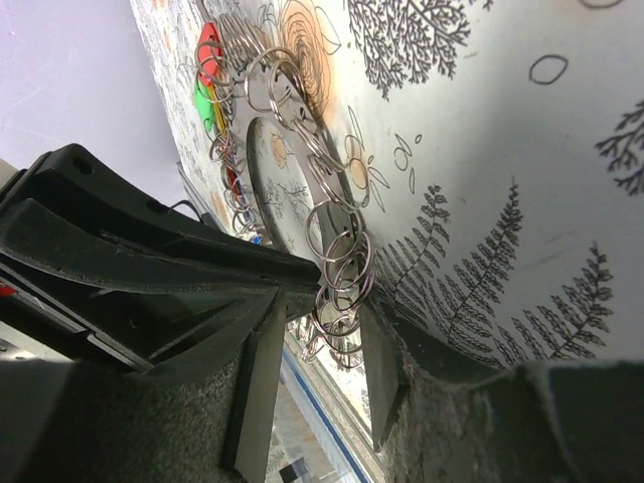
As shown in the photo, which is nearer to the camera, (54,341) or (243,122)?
(54,341)

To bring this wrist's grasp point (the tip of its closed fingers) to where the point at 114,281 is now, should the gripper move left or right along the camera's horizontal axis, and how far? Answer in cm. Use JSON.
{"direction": "left", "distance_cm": 7.5}

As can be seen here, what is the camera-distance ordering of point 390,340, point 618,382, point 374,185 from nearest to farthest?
point 618,382 → point 390,340 → point 374,185

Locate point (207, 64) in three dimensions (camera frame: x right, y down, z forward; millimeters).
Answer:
(-68, -104, 225)

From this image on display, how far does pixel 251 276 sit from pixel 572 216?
0.129 m

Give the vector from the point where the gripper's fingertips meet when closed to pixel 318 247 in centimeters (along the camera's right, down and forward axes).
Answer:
(-0.3, -1.8, 3.5)

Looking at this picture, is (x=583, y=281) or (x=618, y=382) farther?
(x=583, y=281)

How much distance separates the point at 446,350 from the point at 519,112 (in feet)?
0.167

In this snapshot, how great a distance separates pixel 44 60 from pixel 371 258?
0.625 m

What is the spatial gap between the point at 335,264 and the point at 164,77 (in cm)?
40.4

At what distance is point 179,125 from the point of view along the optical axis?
0.474 meters

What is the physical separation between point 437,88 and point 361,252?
6.9cm

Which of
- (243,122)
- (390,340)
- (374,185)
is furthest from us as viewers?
(243,122)

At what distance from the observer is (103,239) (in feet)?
0.523

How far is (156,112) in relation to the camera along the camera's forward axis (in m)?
0.630

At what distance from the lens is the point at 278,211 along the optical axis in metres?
0.223

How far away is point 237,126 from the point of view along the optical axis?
227mm

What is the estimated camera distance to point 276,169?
0.653 ft

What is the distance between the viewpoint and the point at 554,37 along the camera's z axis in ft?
0.191

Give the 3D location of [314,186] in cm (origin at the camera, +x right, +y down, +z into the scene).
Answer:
(-0.5, -2.4, 16.1)

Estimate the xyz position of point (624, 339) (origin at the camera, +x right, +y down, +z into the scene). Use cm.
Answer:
(5.0, 1.6, 6.5)

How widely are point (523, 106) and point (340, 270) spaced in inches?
4.23

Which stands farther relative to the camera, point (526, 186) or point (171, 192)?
point (171, 192)

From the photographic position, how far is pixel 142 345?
167 millimetres

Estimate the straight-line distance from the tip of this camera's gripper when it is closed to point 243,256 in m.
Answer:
0.046

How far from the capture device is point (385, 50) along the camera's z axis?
0.307 ft

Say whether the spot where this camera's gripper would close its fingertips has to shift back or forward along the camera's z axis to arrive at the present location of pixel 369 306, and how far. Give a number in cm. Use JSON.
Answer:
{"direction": "back", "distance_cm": 2.1}
